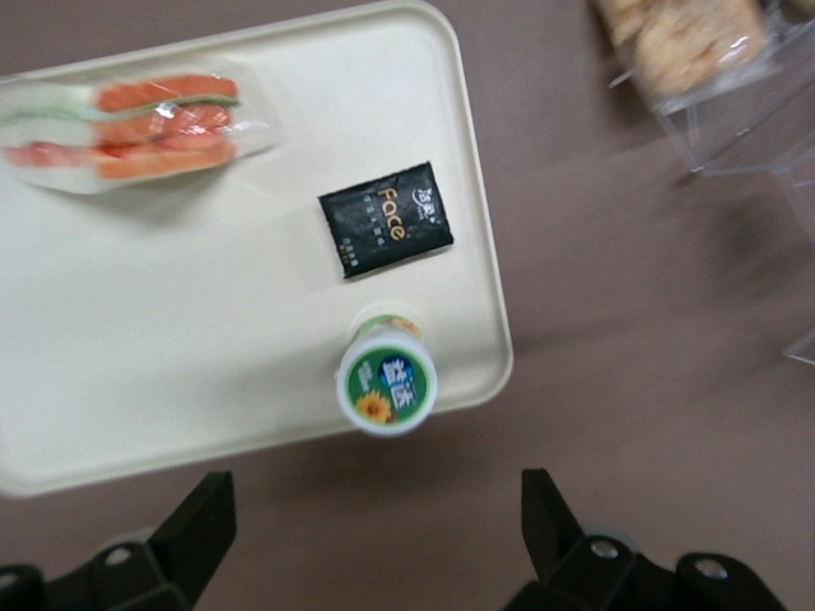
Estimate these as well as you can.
Let me check the distance from the black packet at (389, 219) to the tray at (180, 315).
15.9 cm
The black packet — how wide is it in reality?
6.9 cm
From the camera, how far is the tray?
33.3 cm
